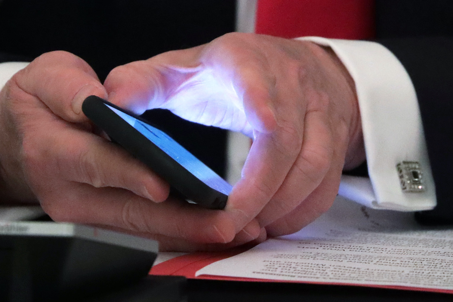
**Which is the more distant of pixel (173, 245) and pixel (431, 99)?**
Pixel (431, 99)

**Which is the more distant of the glowing phone screen and pixel (195, 82)?**
Pixel (195, 82)

**what is distance of pixel (140, 89) to the camera
(Unit: millimetres)**
358 millimeters

